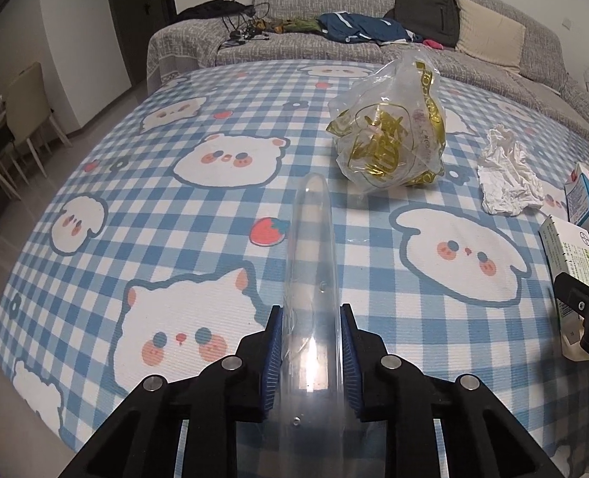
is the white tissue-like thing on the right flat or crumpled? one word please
crumpled
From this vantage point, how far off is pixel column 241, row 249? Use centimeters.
15.8
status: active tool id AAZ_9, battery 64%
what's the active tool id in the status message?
the active tool id is AAZ_9.
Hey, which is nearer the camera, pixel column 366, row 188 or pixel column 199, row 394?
pixel column 199, row 394
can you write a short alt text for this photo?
a black two-fingered gripper reaches over a table toward a long, clear tube-like object, with crumpled wrappers nearby.
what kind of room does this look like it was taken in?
it looks like a living room, with a grey couch behind the table.
